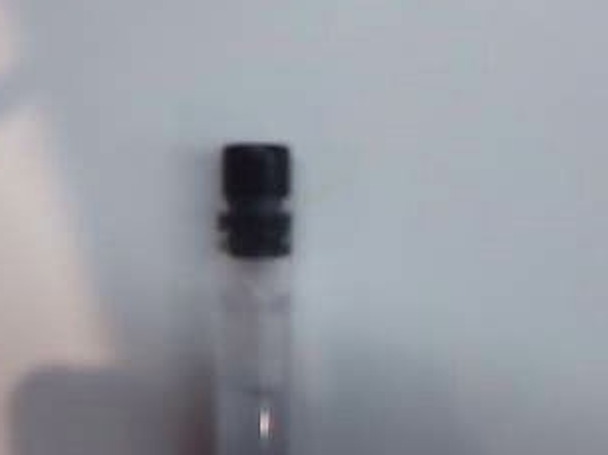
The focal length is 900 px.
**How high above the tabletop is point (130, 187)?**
roughly 0.0 cm

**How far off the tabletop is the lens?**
roughly 9.6 cm

